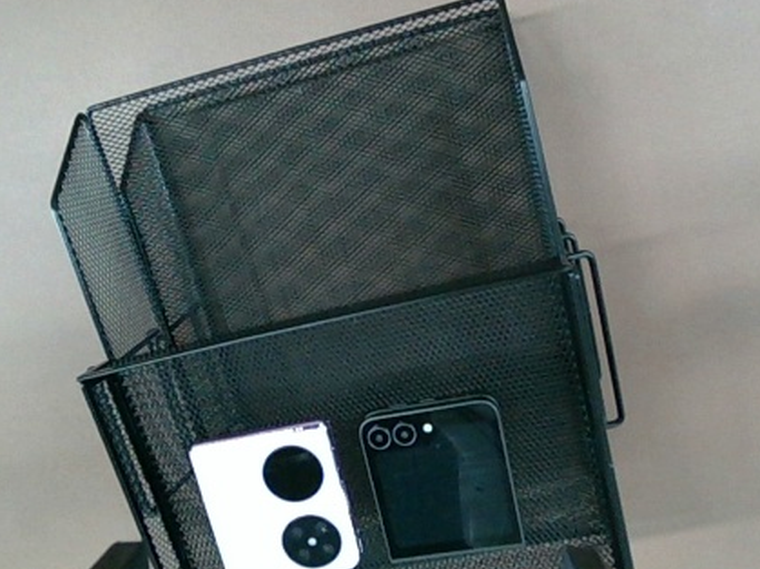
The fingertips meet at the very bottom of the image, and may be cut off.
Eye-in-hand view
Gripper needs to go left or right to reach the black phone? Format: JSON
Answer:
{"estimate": "right"}
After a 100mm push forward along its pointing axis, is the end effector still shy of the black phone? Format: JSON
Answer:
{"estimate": true}
